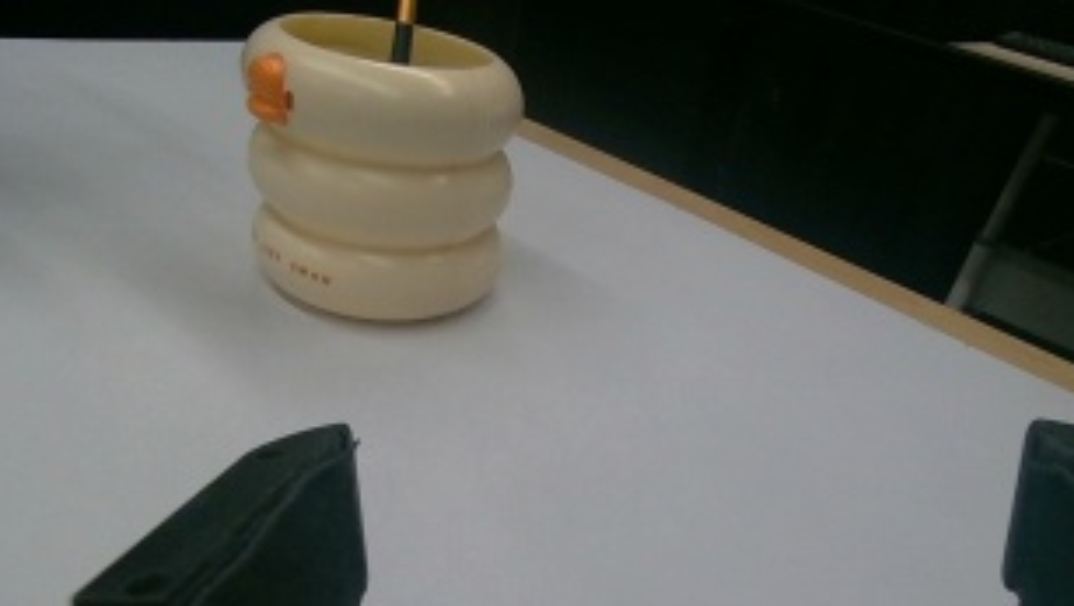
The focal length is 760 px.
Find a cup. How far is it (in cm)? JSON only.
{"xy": [379, 166], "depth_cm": 27.3}
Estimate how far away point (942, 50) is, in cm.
115.0
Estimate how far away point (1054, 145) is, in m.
1.497
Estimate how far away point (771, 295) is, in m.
0.422
